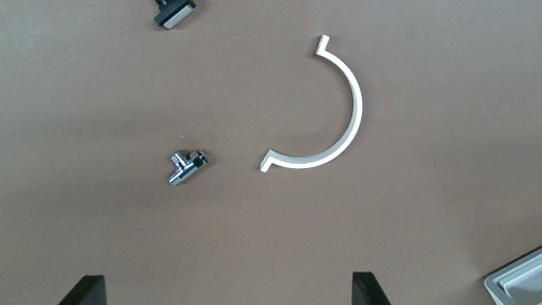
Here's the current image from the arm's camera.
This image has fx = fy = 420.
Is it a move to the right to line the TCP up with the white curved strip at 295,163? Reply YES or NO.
YES.
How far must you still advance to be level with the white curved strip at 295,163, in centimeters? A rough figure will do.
Roughly 39 cm.
